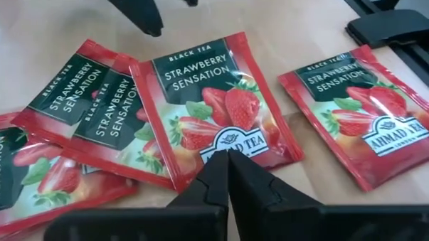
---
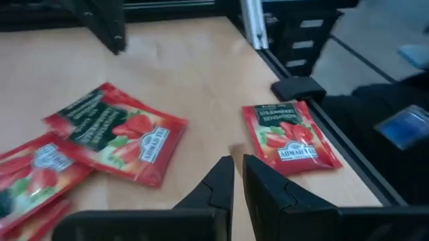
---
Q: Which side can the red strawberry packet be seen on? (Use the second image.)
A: right
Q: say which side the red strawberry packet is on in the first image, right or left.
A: right
